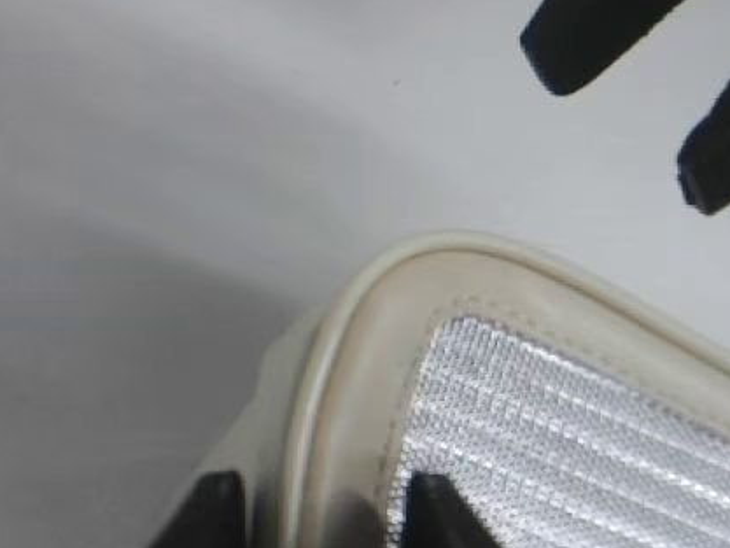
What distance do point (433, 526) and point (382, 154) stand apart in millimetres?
244

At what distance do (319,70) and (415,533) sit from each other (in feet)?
0.860

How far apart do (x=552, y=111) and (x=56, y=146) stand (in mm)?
198

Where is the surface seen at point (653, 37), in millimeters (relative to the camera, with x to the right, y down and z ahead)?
(127, -104, 399)

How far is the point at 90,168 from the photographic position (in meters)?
0.296

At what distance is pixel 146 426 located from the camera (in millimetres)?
267

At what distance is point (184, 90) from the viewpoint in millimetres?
319

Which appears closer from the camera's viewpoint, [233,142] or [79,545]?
[79,545]

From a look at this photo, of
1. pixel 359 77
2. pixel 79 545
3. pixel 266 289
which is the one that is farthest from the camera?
pixel 359 77

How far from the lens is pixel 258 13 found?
34.2 centimetres

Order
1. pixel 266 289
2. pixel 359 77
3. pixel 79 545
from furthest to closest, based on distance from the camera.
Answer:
pixel 359 77 → pixel 266 289 → pixel 79 545

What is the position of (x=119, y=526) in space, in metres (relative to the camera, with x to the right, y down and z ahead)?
(-0.074, 0.076, 0.253)

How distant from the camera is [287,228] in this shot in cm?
30.9

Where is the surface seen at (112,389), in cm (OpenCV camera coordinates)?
(-8.0, 3.7, 26.8)

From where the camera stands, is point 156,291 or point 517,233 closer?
point 156,291

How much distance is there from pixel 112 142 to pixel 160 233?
1.52 inches

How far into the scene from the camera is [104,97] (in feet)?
1.012

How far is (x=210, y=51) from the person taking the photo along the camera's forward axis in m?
0.329

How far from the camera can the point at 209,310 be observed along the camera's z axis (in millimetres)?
288

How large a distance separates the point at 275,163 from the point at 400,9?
0.095 m

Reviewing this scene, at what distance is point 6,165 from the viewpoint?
0.288m

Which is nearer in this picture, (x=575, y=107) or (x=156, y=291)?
(x=156, y=291)

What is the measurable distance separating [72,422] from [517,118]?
21.1 centimetres
